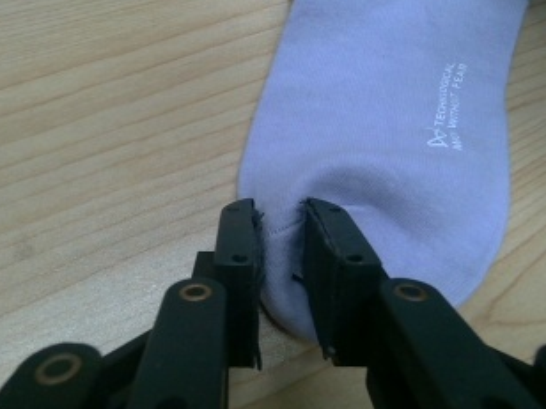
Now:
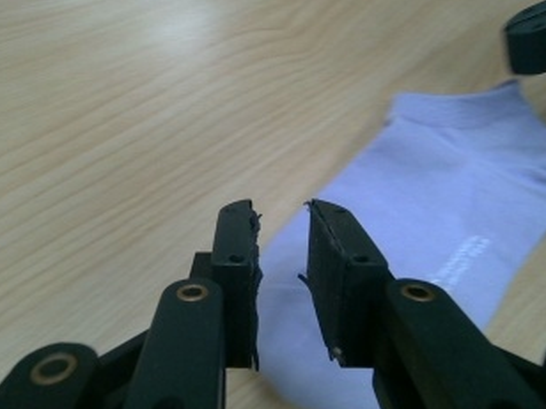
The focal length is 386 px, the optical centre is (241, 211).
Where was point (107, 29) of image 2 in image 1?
out of view
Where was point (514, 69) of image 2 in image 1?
moved
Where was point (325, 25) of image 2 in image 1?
out of view
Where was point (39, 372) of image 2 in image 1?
on the gripper
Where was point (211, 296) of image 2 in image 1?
on the gripper
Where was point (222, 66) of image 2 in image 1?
out of view
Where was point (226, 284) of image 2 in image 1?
on the gripper
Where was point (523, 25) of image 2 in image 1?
moved
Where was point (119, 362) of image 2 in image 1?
on the gripper
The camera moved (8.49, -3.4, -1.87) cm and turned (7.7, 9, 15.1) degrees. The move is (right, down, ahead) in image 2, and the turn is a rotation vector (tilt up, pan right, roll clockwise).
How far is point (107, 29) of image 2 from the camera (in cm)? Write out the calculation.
Same point in image 1: out of view, so can't triangulate
Depth ~ 22.8 cm
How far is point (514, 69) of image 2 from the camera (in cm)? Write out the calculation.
Same point in image 1: it moved, so can't triangulate
Depth ~ 17.2 cm
